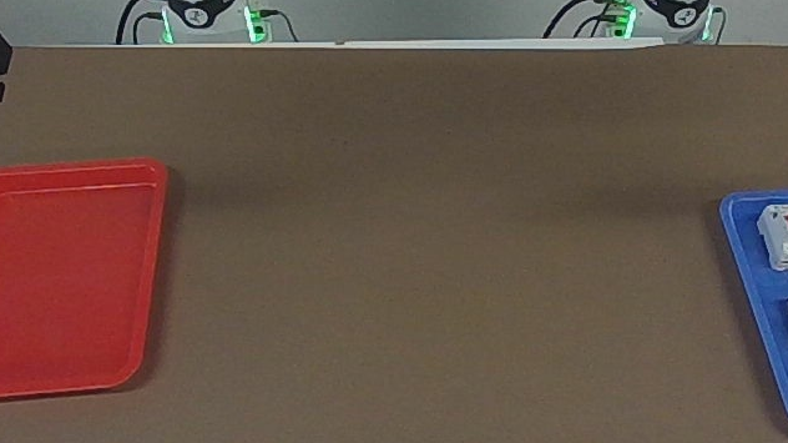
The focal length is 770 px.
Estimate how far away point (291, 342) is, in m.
0.941
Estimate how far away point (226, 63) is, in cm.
122.1
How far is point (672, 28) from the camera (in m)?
1.332
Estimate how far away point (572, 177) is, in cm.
110.0
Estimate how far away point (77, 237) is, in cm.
101.7
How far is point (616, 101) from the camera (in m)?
1.189
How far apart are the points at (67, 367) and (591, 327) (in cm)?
63.6
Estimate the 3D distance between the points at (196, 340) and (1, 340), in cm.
23.3
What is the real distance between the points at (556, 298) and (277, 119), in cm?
49.8
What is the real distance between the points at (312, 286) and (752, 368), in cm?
55.6
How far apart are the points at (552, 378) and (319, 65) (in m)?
0.618
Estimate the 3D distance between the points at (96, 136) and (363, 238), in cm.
43.9
